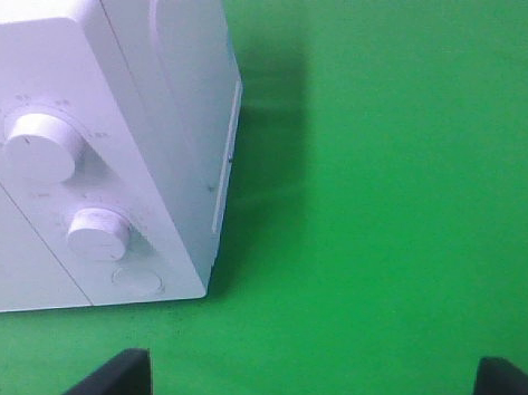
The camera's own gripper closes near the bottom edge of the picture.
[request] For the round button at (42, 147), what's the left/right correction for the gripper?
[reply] With respect to the gripper tips, the lateral displacement of the round button at (42, 147) is 0.138 m left.
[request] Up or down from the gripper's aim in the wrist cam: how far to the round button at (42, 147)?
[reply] Relative to where the jaws point in the wrist view, the round button at (42, 147) is 0.016 m up.
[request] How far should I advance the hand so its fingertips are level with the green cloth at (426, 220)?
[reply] To be level with the green cloth at (426, 220), the gripper must still advance 0.341 m.
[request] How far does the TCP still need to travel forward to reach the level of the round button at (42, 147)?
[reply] Measured along the approach axis, the fingertips are short of the round button at (42, 147) by 0.191 m.
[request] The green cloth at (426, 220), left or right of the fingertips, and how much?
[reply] The arm's lateral step to align the jaws with the green cloth at (426, 220) is 0.098 m right.
